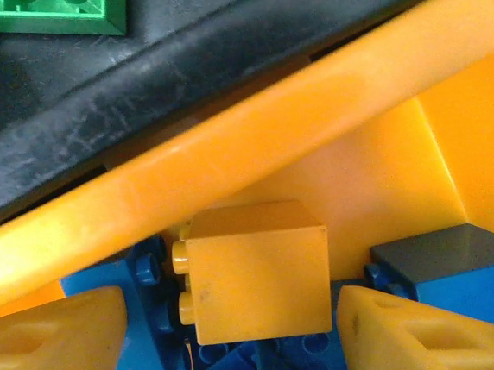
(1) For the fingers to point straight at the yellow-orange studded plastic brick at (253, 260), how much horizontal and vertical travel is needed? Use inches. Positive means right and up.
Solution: [+0.2, +0.6]
